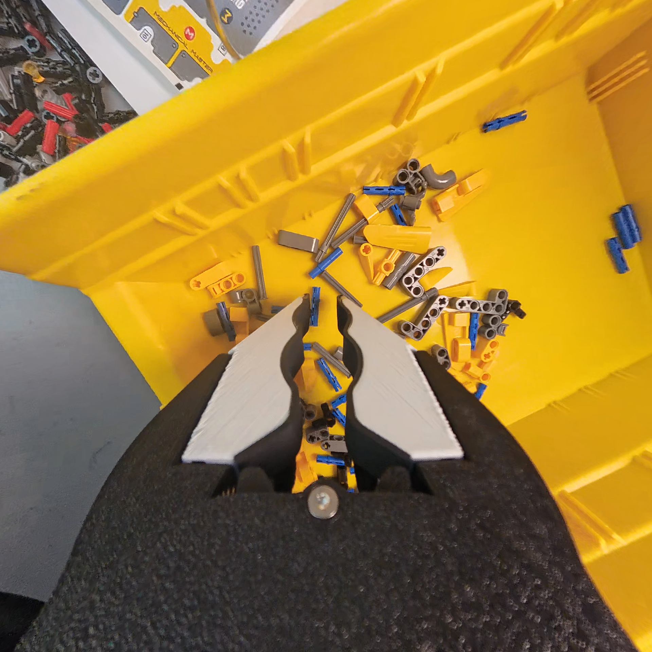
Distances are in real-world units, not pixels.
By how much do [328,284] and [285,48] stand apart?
0.112 m

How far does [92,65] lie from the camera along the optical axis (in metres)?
0.142

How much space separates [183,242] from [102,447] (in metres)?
0.157

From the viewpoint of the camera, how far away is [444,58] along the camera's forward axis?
3.27 inches

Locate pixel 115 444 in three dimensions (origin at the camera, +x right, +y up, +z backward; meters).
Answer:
(-0.137, -0.077, -0.179)

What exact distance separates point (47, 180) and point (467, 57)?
0.408 feet

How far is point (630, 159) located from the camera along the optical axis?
15.5 centimetres

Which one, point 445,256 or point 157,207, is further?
point 445,256

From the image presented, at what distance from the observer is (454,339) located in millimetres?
172

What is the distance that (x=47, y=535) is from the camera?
7.33 inches

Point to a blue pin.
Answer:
[315,306]

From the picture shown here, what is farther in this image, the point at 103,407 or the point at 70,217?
the point at 103,407

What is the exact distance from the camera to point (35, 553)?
0.616 ft

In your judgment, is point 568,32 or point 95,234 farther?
point 568,32

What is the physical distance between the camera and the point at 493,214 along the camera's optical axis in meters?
0.165

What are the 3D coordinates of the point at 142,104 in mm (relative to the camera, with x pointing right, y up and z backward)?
(-97, 118, -145)

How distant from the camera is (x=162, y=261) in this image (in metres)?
0.118

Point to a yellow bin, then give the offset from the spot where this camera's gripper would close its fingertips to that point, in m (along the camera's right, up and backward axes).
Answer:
(529,336), offset (0.133, -0.021, -0.026)

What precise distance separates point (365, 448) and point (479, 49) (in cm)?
12.8
